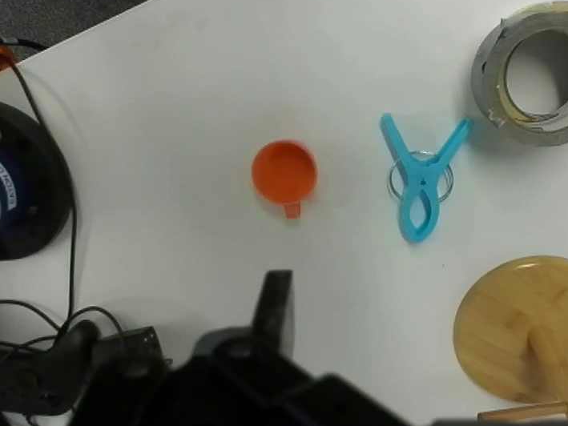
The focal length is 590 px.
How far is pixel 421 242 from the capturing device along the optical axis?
1.837 ft

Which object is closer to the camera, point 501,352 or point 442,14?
point 442,14

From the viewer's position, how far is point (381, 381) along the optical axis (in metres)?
0.616

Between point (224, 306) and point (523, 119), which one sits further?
point (224, 306)

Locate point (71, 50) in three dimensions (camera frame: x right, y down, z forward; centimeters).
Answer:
(-18.7, -14.4, 54.1)

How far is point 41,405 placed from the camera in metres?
0.623

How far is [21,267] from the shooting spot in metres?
0.625

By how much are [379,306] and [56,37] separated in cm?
104.0

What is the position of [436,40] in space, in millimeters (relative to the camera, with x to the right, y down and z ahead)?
(131, -149, 497)

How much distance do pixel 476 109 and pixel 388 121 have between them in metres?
0.080

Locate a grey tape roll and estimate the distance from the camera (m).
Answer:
(545, 134), 0.443 m

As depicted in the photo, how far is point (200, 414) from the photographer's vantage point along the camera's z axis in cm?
11.5

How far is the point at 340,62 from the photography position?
1.685 ft

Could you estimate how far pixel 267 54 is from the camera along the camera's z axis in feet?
1.703

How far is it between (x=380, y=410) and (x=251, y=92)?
0.466 metres

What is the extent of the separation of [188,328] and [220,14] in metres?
0.316

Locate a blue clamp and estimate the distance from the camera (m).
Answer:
(421, 184), 0.527 m

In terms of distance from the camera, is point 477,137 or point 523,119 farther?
point 477,137

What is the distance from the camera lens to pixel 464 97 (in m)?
0.510
